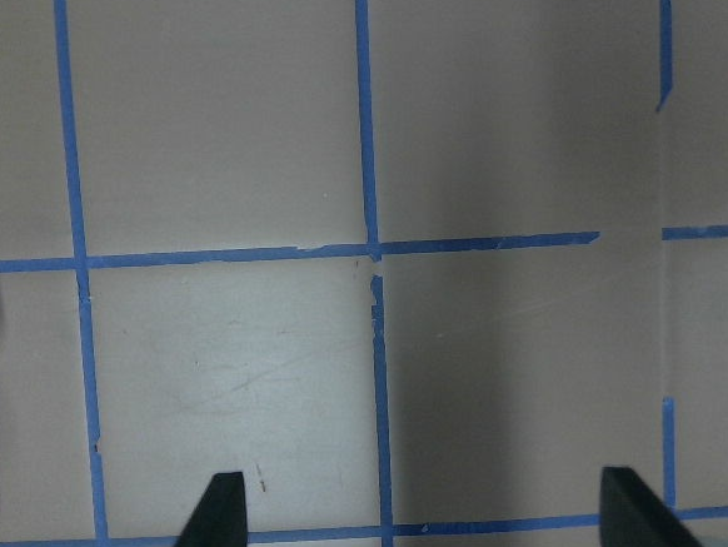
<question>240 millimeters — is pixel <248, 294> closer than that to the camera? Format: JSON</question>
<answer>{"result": false}</answer>
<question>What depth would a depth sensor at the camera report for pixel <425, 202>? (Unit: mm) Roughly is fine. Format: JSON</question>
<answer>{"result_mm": 469}</answer>
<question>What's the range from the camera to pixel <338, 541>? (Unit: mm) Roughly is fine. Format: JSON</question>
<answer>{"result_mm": 491}</answer>
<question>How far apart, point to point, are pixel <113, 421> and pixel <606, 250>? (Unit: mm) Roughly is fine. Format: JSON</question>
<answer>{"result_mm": 430}</answer>
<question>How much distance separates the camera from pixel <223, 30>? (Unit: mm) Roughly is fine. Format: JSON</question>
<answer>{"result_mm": 460}</answer>
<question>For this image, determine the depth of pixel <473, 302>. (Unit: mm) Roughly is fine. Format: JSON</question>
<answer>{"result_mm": 474}</answer>
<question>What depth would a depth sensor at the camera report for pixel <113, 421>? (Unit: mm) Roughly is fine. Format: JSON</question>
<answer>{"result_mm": 485}</answer>
